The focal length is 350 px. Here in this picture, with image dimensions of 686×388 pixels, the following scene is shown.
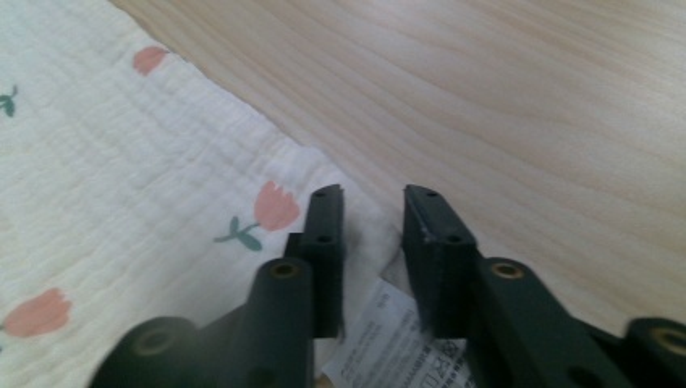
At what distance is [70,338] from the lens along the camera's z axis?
0.348 feet

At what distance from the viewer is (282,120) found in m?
0.136

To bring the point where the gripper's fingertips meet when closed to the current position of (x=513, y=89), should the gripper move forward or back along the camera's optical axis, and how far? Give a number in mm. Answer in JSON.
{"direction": "forward", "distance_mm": 21}

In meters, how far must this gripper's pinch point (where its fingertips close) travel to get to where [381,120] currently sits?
0.040

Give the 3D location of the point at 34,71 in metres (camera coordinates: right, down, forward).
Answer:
(-0.140, -0.055, 0.159)

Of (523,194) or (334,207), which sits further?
(523,194)

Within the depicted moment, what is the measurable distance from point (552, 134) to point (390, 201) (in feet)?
0.209

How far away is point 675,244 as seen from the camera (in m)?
0.104

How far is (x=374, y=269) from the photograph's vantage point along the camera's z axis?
0.304 feet

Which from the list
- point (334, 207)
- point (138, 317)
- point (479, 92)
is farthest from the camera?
point (479, 92)

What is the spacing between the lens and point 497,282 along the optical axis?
2.51 inches

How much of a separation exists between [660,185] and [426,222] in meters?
0.091

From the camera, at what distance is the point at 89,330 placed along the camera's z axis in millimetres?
107

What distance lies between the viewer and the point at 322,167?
0.411 feet

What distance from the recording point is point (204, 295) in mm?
109

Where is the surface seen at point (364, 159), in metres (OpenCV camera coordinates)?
(0.008, -0.012, 0.125)

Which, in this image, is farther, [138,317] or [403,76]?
[403,76]

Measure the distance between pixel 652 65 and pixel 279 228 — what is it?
153 mm

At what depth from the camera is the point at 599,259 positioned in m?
0.104

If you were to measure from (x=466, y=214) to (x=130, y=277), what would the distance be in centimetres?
11.1

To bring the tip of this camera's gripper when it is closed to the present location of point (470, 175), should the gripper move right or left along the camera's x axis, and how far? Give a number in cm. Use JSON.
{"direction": "right", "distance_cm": 3.4}

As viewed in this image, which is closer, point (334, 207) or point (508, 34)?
point (334, 207)

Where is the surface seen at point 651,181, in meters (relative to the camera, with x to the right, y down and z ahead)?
(0.100, -0.004, 0.113)

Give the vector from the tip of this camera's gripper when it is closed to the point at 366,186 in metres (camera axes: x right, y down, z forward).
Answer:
(-0.001, -0.009, 0.008)

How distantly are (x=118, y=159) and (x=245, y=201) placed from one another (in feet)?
0.183

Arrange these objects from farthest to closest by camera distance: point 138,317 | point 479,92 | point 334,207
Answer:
point 479,92, point 138,317, point 334,207

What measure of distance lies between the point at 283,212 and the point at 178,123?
6.0 centimetres
